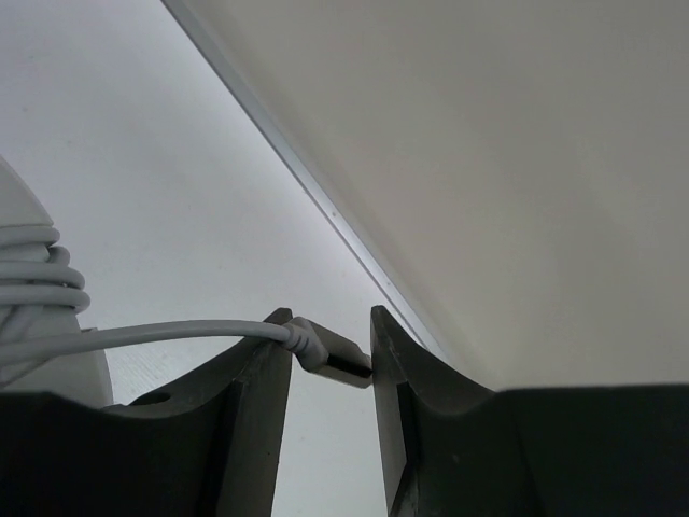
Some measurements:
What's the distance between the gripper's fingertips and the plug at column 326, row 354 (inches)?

0.8 inches

